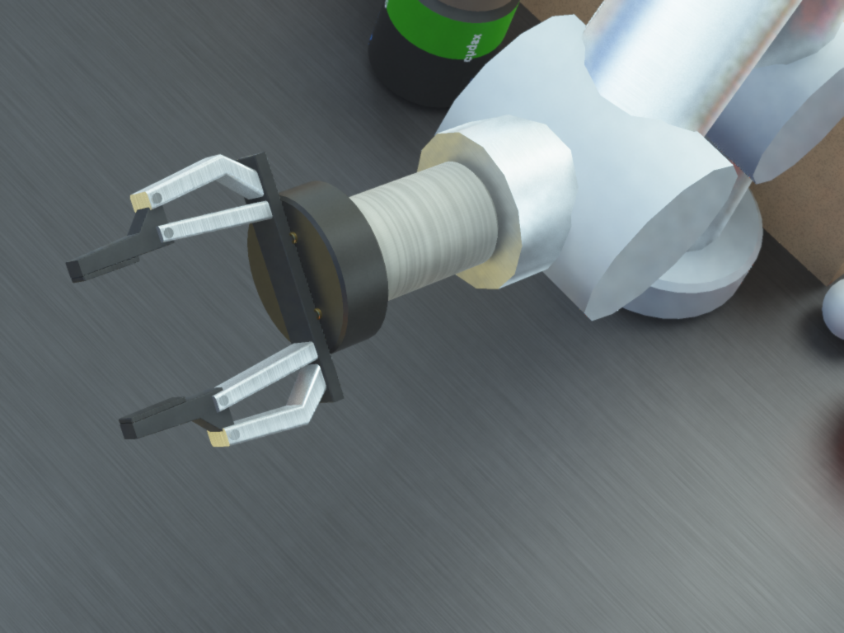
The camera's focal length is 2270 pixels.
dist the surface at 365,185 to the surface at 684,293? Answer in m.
0.20 m.
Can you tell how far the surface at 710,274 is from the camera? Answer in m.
1.36 m.
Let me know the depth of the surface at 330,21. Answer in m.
1.44 m.
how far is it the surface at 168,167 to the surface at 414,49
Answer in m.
0.17 m.
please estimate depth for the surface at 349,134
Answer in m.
1.39 m.
